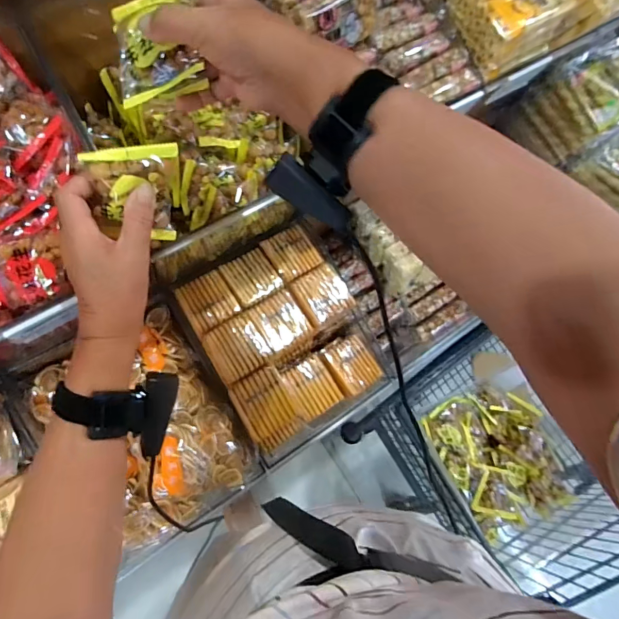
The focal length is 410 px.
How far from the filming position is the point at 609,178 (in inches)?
29.55

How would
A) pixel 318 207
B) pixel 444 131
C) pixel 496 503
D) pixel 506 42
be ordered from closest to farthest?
1. pixel 444 131
2. pixel 318 207
3. pixel 506 42
4. pixel 496 503

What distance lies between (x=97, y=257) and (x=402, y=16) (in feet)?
1.651

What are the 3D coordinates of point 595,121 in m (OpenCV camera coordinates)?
(0.458, -0.318, 0.724)

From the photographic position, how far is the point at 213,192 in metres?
0.417

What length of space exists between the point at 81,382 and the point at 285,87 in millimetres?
272

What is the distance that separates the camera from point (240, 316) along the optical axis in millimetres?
587

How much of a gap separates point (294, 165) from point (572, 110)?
26.58 inches

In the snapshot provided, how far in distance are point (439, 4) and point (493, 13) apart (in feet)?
0.235

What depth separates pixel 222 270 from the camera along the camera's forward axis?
59.5 centimetres

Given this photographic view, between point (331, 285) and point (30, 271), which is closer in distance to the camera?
point (30, 271)

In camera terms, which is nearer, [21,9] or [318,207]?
[318,207]

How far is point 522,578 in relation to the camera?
0.800 m

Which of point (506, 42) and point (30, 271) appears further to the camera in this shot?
point (506, 42)

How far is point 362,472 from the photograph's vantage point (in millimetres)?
1374

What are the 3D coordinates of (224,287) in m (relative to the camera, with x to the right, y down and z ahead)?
(-0.133, -0.035, 0.590)

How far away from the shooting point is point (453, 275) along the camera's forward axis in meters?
0.264

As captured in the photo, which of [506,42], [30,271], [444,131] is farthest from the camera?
[506,42]

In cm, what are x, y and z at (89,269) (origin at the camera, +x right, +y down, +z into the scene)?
(-17.8, -3.3, 29.9)

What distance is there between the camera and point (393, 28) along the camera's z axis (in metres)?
0.513

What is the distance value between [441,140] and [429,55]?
1.206 feet

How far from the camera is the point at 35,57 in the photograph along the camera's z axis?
1.304ft

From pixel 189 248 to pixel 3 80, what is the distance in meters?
0.299
